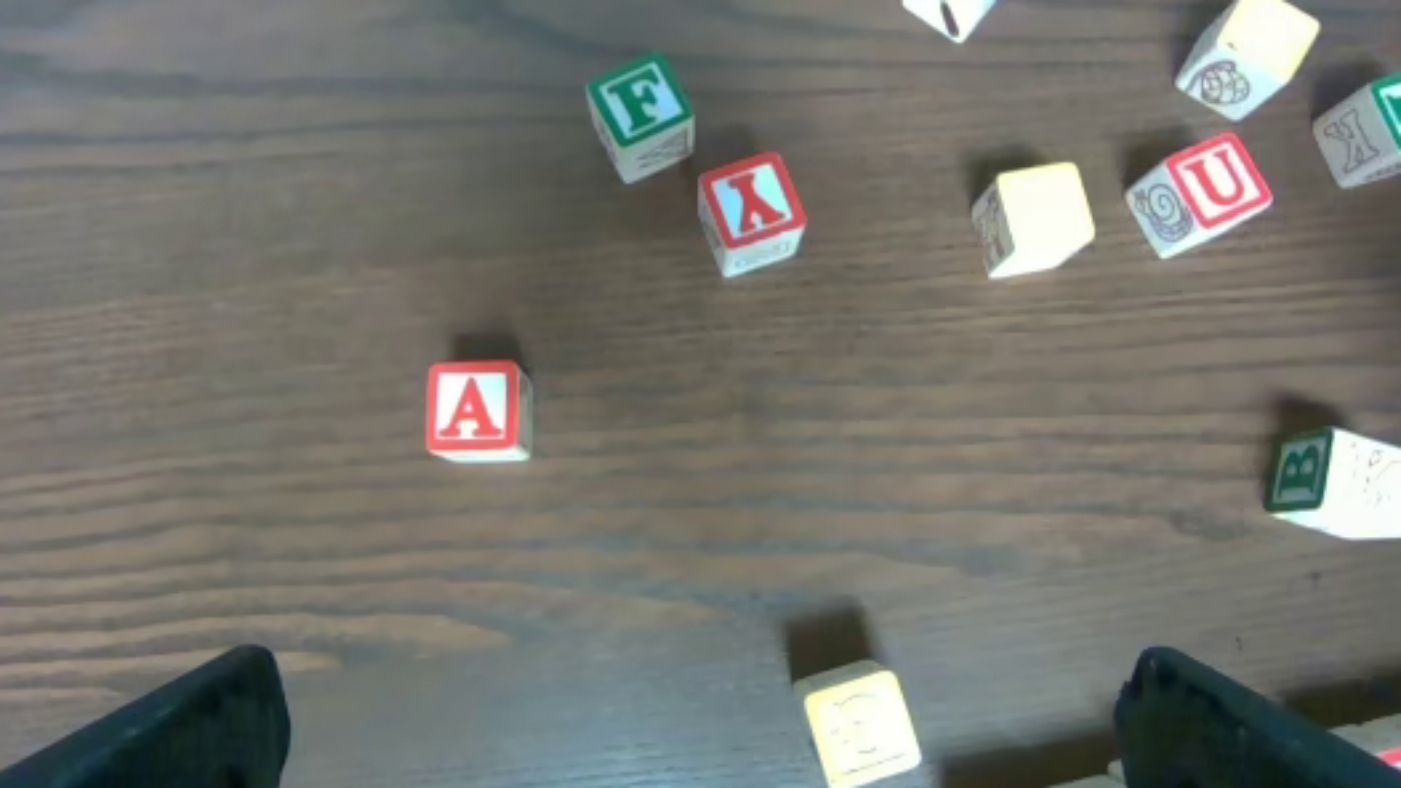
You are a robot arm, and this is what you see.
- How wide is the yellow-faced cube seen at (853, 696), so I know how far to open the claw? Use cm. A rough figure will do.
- 3 cm
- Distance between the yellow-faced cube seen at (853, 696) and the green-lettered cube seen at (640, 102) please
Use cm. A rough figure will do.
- 22 cm
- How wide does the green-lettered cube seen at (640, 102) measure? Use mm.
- 35 mm
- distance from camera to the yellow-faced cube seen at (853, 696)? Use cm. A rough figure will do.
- 27 cm
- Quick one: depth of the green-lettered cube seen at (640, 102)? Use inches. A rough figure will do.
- 12 in
